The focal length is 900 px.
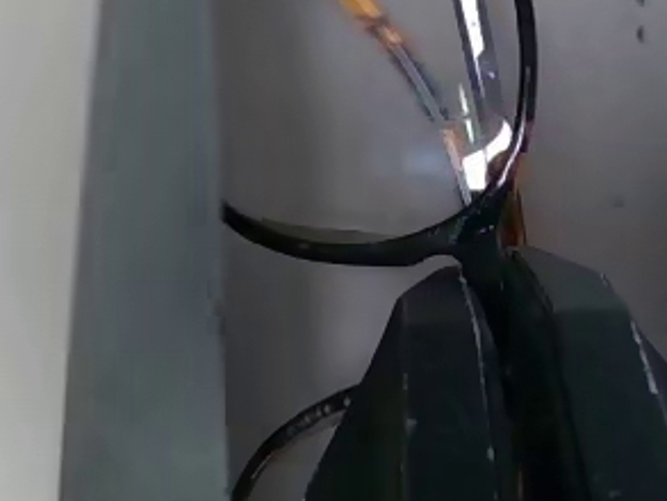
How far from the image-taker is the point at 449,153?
11.5 cm

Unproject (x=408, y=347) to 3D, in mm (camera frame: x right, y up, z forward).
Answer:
(6, -8, 74)

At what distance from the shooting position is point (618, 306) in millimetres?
76

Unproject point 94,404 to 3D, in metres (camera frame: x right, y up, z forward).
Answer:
(-0.021, -0.014, 0.081)

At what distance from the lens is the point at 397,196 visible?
116 millimetres

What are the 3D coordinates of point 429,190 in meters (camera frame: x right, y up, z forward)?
(0.012, 0.008, 0.115)

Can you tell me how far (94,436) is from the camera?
0.261 ft

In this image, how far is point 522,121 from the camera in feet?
0.38

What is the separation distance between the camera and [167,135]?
9.3cm

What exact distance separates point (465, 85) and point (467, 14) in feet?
0.03

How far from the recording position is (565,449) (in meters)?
0.06

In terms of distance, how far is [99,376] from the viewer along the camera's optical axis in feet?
0.27

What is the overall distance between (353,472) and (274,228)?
59 mm

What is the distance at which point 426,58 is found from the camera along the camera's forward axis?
0.395ft

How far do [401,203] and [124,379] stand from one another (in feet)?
0.16
